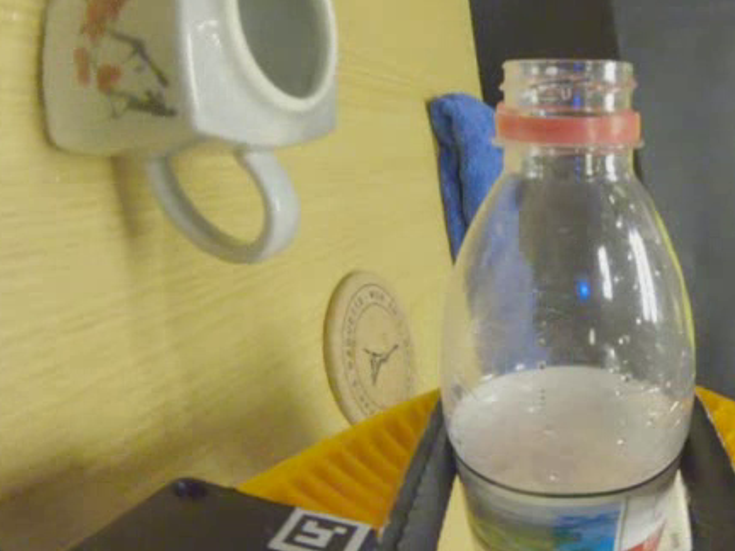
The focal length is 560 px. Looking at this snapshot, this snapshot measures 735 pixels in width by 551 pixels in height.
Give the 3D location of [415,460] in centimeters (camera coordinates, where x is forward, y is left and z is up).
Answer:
(12.0, -0.7, -4.8)

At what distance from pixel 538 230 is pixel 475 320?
0.026 meters

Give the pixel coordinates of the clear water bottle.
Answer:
(567, 330)

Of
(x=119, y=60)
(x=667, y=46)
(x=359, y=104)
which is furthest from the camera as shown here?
(x=667, y=46)

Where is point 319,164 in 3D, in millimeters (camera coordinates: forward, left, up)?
(262, 25, 59)

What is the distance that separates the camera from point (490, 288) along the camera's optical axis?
0.362 ft

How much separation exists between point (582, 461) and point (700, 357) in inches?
23.58

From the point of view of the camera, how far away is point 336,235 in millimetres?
267

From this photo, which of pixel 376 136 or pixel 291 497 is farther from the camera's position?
pixel 376 136

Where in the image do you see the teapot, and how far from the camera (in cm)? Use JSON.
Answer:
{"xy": [191, 24], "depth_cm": 8.2}

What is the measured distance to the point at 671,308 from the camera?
0.102 metres

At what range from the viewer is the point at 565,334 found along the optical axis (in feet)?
0.335

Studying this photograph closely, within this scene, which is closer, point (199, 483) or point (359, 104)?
point (199, 483)

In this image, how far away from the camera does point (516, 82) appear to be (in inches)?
3.95

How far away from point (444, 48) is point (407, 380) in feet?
1.304

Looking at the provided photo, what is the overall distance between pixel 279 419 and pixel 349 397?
48 millimetres

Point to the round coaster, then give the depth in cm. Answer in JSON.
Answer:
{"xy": [370, 347], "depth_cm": 26.7}

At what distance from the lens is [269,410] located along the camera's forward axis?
7.50 inches

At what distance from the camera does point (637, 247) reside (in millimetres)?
100

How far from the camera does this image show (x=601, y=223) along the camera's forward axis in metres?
0.100
